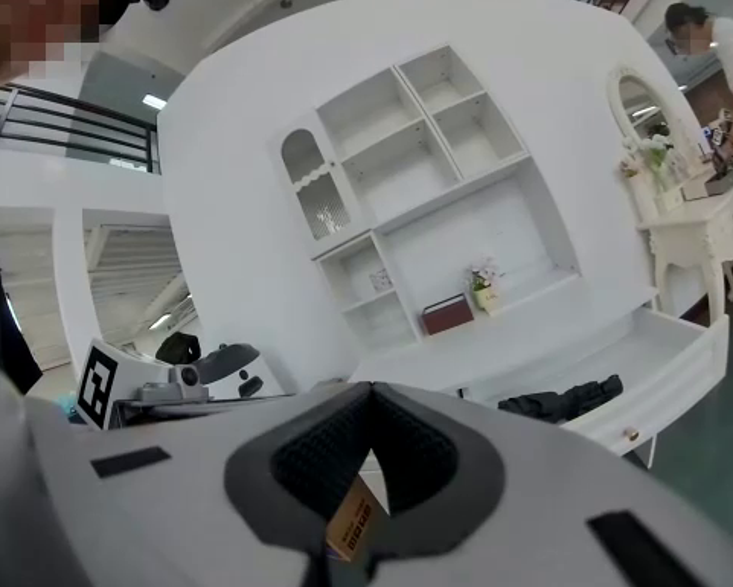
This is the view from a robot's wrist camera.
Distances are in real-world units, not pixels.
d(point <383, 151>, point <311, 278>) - 77 cm
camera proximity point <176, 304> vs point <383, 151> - Point <383, 151>
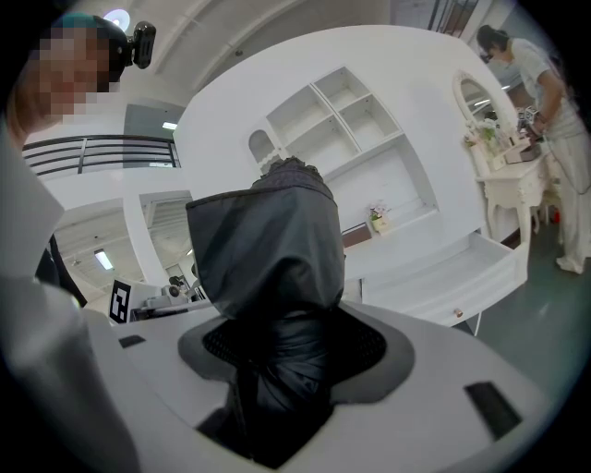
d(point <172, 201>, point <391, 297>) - 293 cm
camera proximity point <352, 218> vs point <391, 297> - Point <391, 297>
